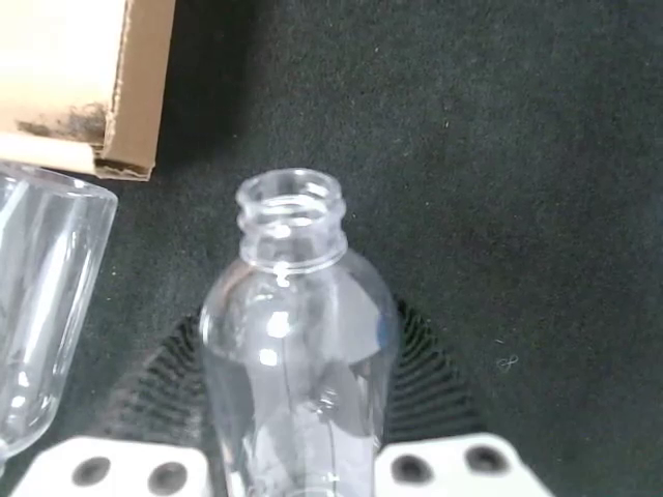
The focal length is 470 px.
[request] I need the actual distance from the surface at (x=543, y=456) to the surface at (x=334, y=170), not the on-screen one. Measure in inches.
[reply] Roughly 5.6 inches.
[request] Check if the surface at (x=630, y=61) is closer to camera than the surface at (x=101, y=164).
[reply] No.
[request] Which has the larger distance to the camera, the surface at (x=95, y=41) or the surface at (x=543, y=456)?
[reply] The surface at (x=543, y=456).
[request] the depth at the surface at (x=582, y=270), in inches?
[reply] Roughly 7.3 inches.
